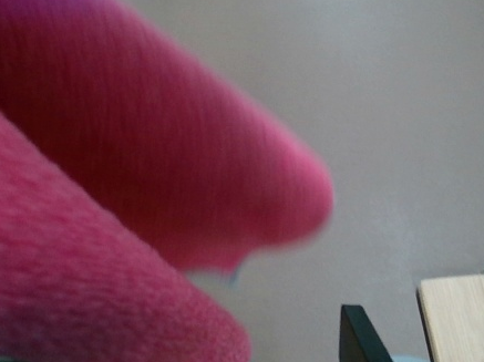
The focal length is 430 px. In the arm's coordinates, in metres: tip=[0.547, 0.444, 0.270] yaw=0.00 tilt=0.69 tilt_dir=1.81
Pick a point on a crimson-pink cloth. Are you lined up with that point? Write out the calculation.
Crimson-pink cloth: at (74, 164)
Going straight down, the gripper lands at: (218, 313)
Error right in the picture: about -0.029 m
Error up in the picture: about 0.032 m
Picture right, in the arm's axes = (cos(yaw), sin(yaw)) = (cos(0.00), sin(0.00)) = (1.000, 0.000)
Picture up, in the arm's axes = (-sin(yaw), cos(yaw)) = (0.000, 1.000)
Move = error right * picture right + error up * picture up = -0.029 * (1.000, 0.000) + 0.032 * (0.000, 1.000) = (-0.029, 0.032) m
Target = tip + move = (0.547, 0.444) + (-0.029, 0.032) = (0.518, 0.476) m
Distance to move = sqrt((-0.029)^2 + 0.032^2) = 0.043 m
Lined up (within 0.02 m)? 0.043 >= 0.02, so no
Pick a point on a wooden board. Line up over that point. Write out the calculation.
Wooden board: at (483, 321)
Going straight down, the gripper lands at: (218, 313)
Error right in the picture: about 0.174 m
Error up in the picture: about 0.034 m
Picture right, in the arm's axes = (cos(yaw), sin(yaw)) = (cos(0.00), sin(0.00)) = (1.000, 0.000)
Picture up, in the arm's axes = (-sin(yaw), cos(yaw)) = (0.000, 1.000)
Move = error right * picture right + error up * picture up = 0.174 * (1.000, 0.000) + 0.034 * (0.000, 1.000) = (0.174, 0.034) m
Target = tip + move = (0.547, 0.444) + (0.174, 0.034) = (0.721, 0.478) m
Distance to move = sqrt(0.174^2 + 0.034^2) = 0.177 m
Already lined up (within 0.02 m)? 0.177 >= 0.02, so no
